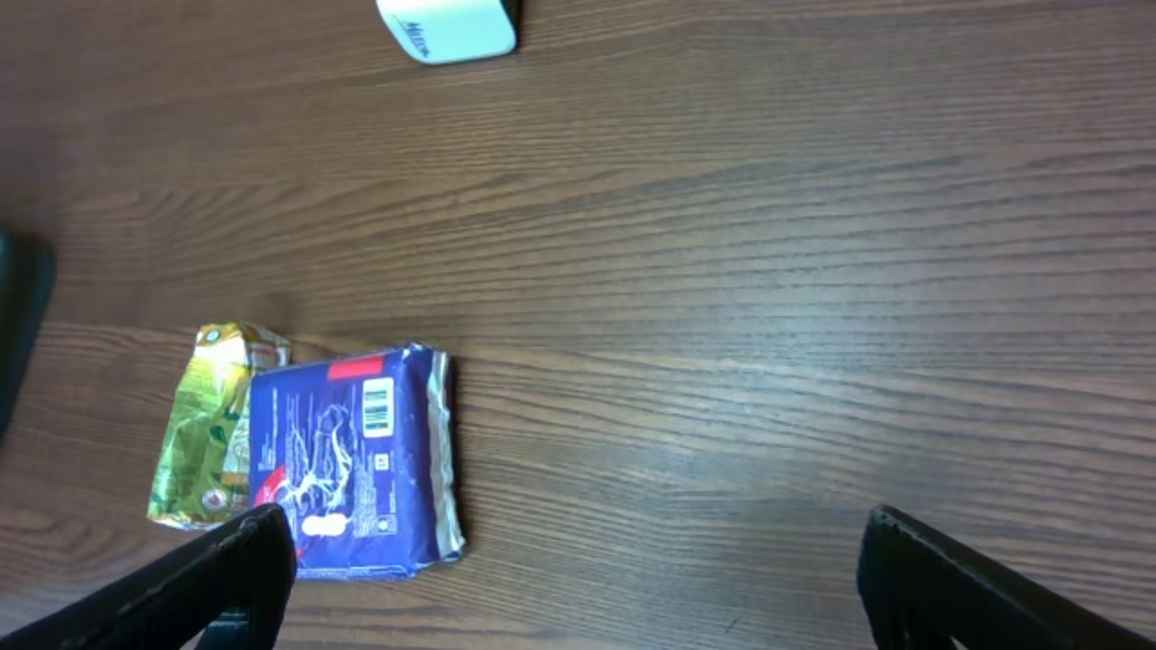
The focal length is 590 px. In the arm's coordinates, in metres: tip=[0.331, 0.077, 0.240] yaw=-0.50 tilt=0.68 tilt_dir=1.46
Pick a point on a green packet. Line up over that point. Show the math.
Green packet: at (199, 497)
Going straight down, the gripper lands at: (704, 466)
Error right in the image ≈ -0.324 m
Error up in the image ≈ -0.025 m
Image right, in the arm's axes = (cos(yaw), sin(yaw)) = (cos(-0.50), sin(-0.50)) = (0.878, -0.479)
Image up, in the arm's axes = (-sin(yaw), cos(yaw)) = (0.479, 0.878)
Move = error right * image right + error up * image up = -0.324 * (0.878, -0.479) + (-0.025) * (0.479, 0.878) = (-0.296, 0.133) m
New position = tip + move = (0.331, 0.077) + (-0.296, 0.133) = (0.035, 0.210) m
Length of the move = sqrt((-0.296)^2 + 0.133^2) = 0.325 m
Already lined up (within 0.02 m)? 0.325 >= 0.02, so no
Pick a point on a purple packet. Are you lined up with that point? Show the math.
Purple packet: at (351, 461)
Going straight down, the gripper lands at: (704, 466)
Error right in the image ≈ -0.191 m
Error up in the image ≈ 0.002 m
Image right, in the arm's axes = (cos(yaw), sin(yaw)) = (cos(-0.50), sin(-0.50)) = (0.878, -0.479)
Image up, in the arm's axes = (-sin(yaw), cos(yaw)) = (0.479, 0.878)
Move = error right * image right + error up * image up = -0.191 * (0.878, -0.479) + 0.002 * (0.479, 0.878) = (-0.167, 0.093) m
New position = tip + move = (0.331, 0.077) + (-0.167, 0.093) = (0.164, 0.170) m
Length of the move = sqrt((-0.167)^2 + 0.093^2) = 0.191 m
Lined up (within 0.02 m)? 0.191 >= 0.02, so no
